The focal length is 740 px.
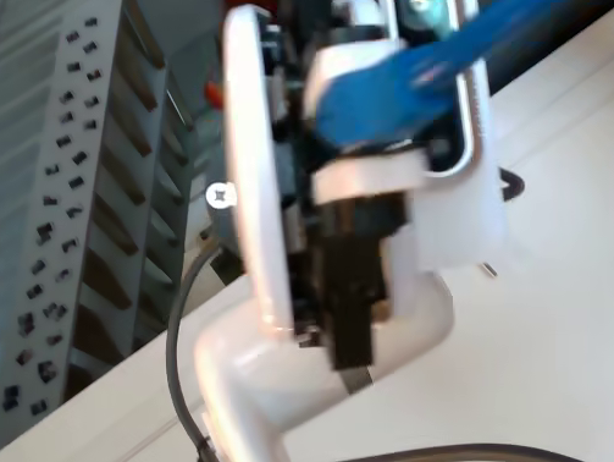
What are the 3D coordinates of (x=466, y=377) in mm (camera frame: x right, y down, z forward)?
(317, 289, 1478)

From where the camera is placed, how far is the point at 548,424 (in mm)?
1436

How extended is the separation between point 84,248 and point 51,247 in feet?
0.449

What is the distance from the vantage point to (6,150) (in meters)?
3.391

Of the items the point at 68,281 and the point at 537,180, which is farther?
the point at 68,281

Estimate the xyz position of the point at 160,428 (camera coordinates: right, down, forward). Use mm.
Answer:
(-289, 389, 1492)

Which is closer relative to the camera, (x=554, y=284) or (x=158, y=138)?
(x=554, y=284)

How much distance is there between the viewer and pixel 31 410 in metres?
2.805

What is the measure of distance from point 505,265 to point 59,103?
239.5 centimetres

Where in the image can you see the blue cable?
[464, 40]

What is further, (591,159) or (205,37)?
(205,37)

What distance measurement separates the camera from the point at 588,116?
166.3 centimetres

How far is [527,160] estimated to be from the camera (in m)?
1.632

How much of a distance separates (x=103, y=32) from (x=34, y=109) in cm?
47.2

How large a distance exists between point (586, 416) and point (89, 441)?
97.1 centimetres

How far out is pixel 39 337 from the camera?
293.0cm

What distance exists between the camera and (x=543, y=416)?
1.442m

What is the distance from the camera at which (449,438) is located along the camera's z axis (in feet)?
4.705
